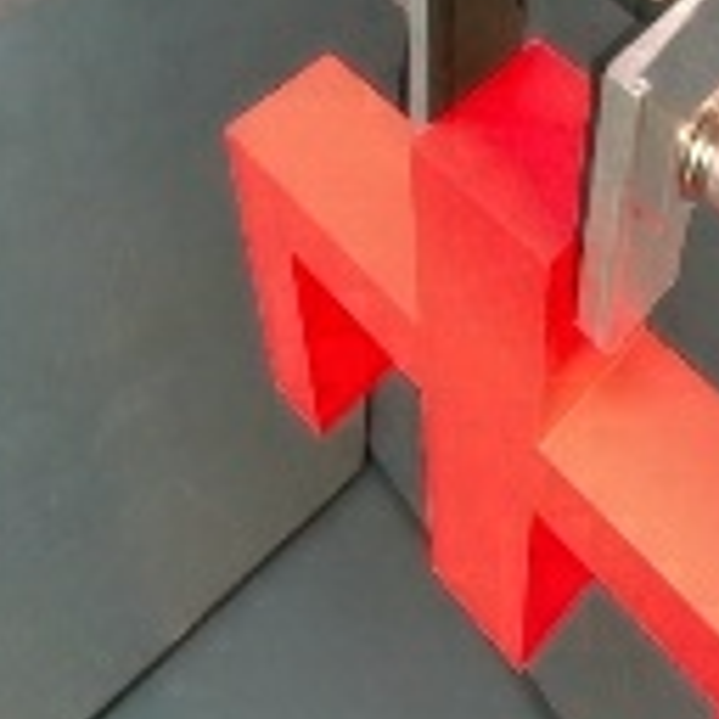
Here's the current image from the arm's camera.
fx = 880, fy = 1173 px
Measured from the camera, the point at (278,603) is 416 mm away.
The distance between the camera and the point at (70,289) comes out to 383 mm.
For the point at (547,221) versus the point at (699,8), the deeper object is the point at (547,221).
